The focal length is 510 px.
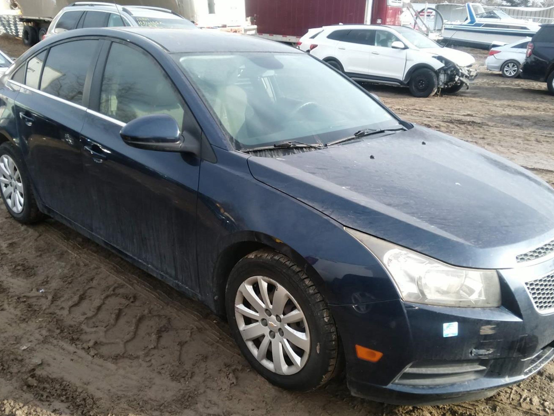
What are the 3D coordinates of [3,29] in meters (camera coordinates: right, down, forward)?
(-11.18, -7.28, 21.70)

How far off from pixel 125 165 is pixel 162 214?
425 mm

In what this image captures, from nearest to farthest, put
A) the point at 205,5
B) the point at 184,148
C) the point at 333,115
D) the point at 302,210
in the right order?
the point at 302,210 → the point at 184,148 → the point at 333,115 → the point at 205,5

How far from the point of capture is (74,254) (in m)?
4.26

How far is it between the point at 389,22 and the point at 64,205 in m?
17.0

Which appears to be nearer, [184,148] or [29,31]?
[184,148]

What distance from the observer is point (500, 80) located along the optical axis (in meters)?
16.8

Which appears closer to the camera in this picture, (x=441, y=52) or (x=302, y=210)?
(x=302, y=210)

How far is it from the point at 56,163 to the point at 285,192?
220 cm

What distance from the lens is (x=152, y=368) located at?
9.62 feet

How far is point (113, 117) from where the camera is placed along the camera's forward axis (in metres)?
3.42

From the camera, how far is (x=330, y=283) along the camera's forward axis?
7.43 feet

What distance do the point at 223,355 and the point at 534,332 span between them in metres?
1.70

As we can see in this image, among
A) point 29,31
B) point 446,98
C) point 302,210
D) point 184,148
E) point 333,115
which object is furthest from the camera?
point 29,31

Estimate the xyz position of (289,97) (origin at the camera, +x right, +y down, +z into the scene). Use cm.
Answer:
(8, -72, 336)

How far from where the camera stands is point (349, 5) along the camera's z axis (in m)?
18.5

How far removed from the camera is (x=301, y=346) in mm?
2484

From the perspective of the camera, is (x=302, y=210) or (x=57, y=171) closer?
(x=302, y=210)

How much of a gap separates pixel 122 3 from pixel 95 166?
16.6 meters

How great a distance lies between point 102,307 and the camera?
11.6 ft

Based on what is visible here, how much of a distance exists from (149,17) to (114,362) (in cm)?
1007

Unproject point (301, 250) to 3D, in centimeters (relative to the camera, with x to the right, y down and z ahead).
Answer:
(11, 20, 234)

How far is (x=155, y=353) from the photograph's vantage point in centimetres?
306
